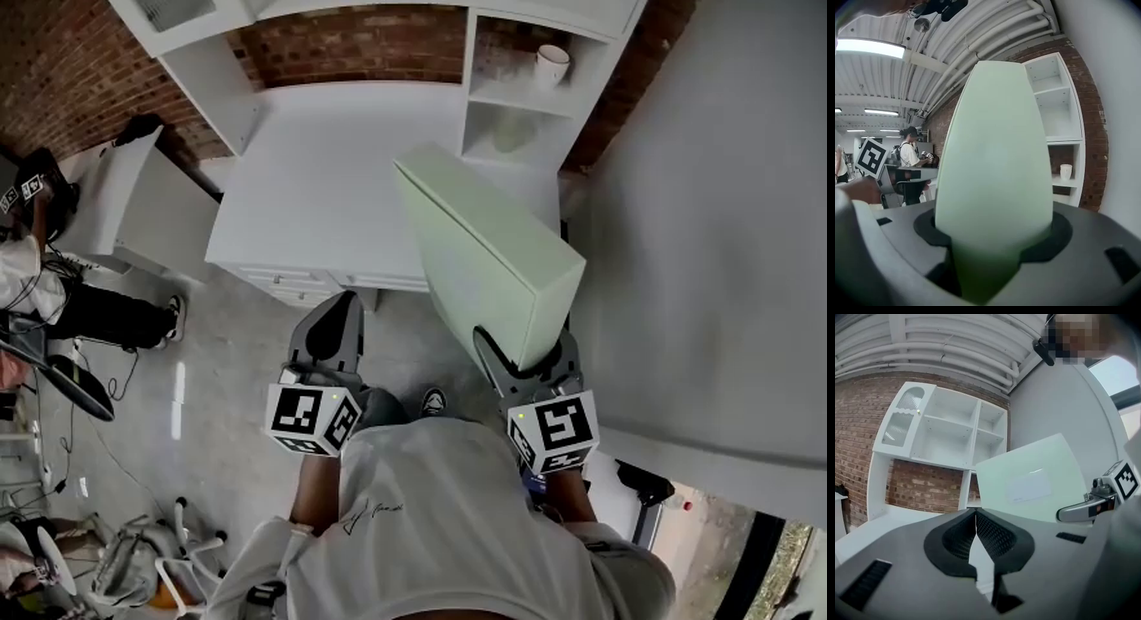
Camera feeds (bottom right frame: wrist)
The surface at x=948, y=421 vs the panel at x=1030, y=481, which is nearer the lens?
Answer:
The panel at x=1030, y=481 is in front.
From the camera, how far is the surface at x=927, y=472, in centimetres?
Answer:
That's 73.8 centimetres.
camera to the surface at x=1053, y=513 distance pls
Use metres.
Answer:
About 0.153 metres from the camera.
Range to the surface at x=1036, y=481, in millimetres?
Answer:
The surface at x=1036, y=481 sits about 181 millimetres away.
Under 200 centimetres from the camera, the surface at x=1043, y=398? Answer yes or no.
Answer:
Yes.
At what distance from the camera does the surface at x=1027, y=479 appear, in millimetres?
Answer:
Close to 190 millimetres.
